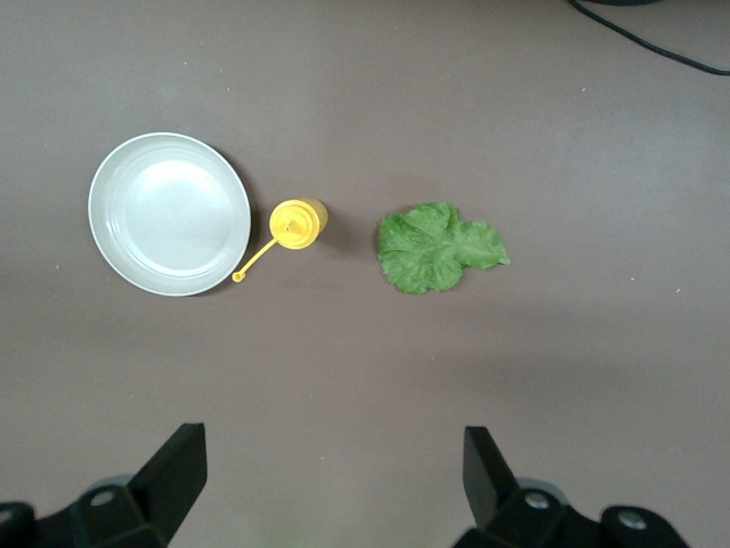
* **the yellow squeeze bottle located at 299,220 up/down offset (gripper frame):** 8.2 cm up.
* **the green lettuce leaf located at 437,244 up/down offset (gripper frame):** 5.3 cm up.
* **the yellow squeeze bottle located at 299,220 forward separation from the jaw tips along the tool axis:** 25.9 cm.
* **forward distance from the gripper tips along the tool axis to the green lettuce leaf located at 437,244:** 40.1 cm.
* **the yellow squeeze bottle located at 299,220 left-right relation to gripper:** Left.
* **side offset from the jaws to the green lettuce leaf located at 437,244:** 10.2 cm right.
